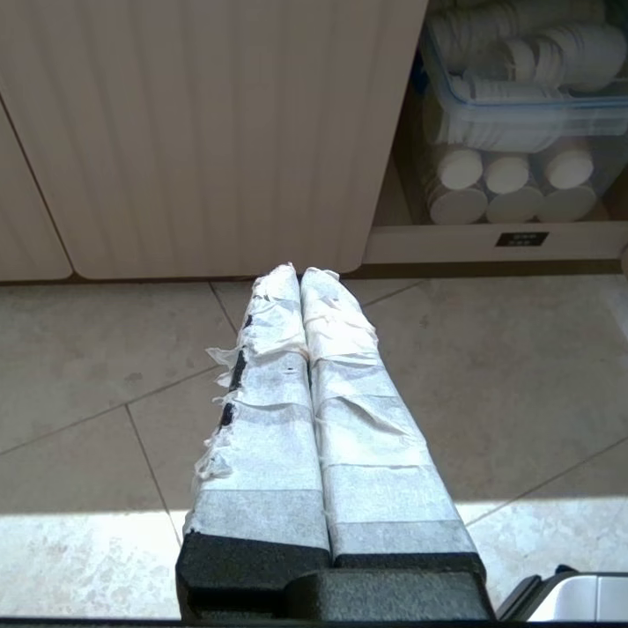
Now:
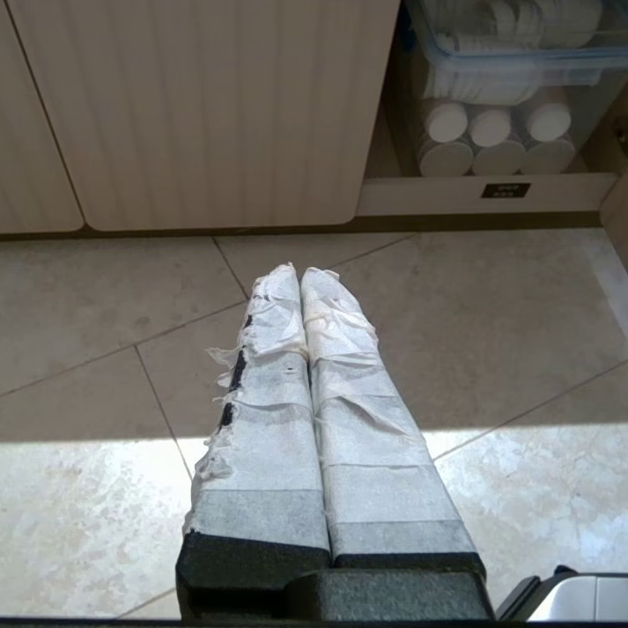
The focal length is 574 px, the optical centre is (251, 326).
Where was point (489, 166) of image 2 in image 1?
[503, 211]
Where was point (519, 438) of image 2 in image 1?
[537, 512]
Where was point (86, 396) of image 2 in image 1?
[73, 462]
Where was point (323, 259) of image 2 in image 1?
hidden
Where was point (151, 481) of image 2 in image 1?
[142, 560]
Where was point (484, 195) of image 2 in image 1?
[499, 243]
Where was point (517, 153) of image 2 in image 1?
[534, 199]
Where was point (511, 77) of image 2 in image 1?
[531, 126]
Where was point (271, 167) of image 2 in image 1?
[272, 218]
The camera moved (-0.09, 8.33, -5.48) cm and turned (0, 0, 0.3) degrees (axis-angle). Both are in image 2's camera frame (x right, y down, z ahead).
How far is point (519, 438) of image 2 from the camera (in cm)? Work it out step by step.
Match in image 1: (537, 512)
Lens distortion: small
Without the rotation = (537, 512) rotated by (0, 0, -0.3) degrees = (538, 510)
Shift in y = 510 − 438 = 72 px
Pixels from centre = 510 − 326 = 184 px
Depth = (focal length × move down − pixels from centre × move ahead) / shift = (574 × 8.33 − 184 × (-5.48)) / 72 = (4781.42 − (-1008.32)) / 72 = 5789.74 / 72 = 80.4 cm
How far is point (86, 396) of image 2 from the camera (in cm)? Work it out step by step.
Match in image 1: (73, 462)
Lens distortion: small
Without the rotation = (73, 462) rotated by (0, 0, -0.3) degrees = (74, 463)
Shift in y = 463 − 396 = 67 px
Pixels from centre = 463 − 326 = 137 px
Depth = (focal length × move down − pixels from centre × move ahead) / shift = (574 × 8.33 − 137 × (-5.48)) / 67 = (4781.42 − (-750.76)) / 67 = 5532.18 / 67 = 82.6 cm
